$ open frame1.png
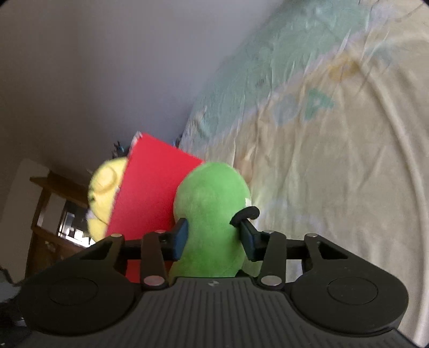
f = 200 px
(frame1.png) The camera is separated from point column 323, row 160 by 14.2 centimetres.
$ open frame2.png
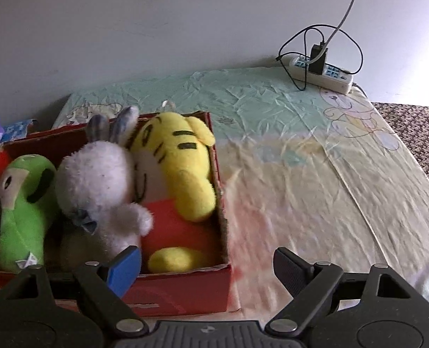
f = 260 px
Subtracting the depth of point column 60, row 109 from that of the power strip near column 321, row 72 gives -8.5 centimetres.
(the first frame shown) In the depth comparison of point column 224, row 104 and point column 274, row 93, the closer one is point column 274, row 93.
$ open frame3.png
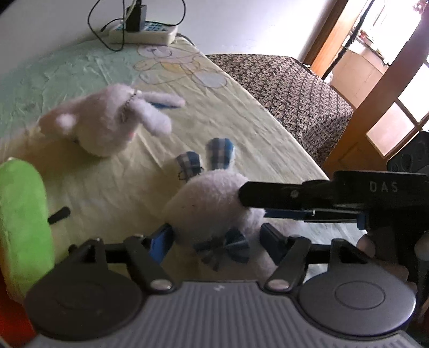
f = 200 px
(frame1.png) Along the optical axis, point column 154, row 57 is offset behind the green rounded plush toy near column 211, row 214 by 39.7 centimetres.
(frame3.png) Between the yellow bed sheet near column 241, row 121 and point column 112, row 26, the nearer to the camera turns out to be the yellow bed sheet near column 241, row 121.
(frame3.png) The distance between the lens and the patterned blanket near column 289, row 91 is 64.5 centimetres.
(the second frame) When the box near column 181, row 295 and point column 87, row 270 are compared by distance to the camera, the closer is point column 87, row 270.
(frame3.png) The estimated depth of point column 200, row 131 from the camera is 25.2 centimetres.
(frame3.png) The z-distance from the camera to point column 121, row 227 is 16.7 centimetres.
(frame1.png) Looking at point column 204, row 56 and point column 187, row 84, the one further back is point column 187, row 84.
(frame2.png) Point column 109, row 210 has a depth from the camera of 20.0 centimetres.
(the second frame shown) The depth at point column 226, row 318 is 25.2 centimetres.
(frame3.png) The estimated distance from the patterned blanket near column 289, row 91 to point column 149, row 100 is 61.5 centimetres.
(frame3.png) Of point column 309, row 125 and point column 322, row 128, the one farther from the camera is point column 322, row 128.
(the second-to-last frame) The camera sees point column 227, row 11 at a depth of 54.0 centimetres.
